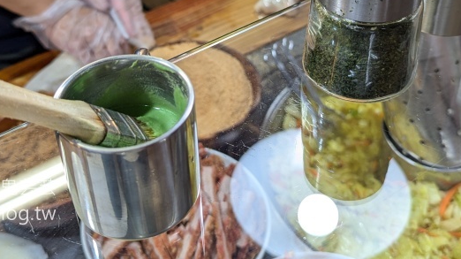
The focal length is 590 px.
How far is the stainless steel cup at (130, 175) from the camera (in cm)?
61.5
